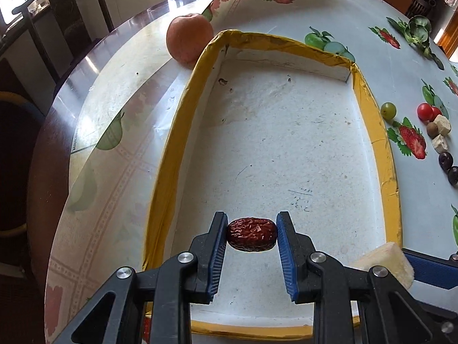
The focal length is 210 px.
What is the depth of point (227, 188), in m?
0.176
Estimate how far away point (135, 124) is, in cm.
19.3
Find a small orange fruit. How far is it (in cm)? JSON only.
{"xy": [190, 32], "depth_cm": 22.0}
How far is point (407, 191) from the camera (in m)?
0.195
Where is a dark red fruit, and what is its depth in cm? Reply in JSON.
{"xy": [251, 234], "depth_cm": 10.6}
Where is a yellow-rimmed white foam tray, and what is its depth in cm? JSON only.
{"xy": [277, 125], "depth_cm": 21.4}
